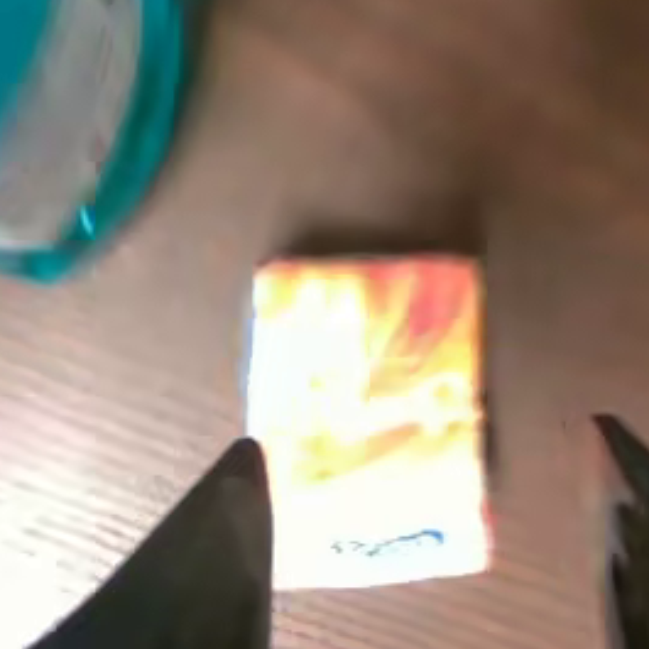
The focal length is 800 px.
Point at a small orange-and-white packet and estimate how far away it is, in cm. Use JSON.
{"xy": [368, 412], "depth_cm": 18.0}
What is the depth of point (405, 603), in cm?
20.6
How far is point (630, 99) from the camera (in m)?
0.223
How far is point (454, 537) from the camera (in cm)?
18.0
